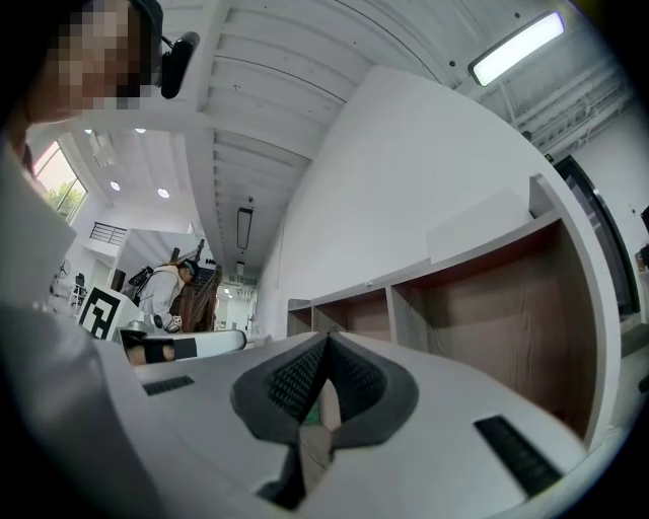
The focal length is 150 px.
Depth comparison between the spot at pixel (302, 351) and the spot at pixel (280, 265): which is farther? the spot at pixel (280, 265)
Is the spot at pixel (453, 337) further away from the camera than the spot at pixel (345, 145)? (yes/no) no
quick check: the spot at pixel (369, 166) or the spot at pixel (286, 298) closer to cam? the spot at pixel (369, 166)
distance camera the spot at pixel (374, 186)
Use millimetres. 525 millimeters
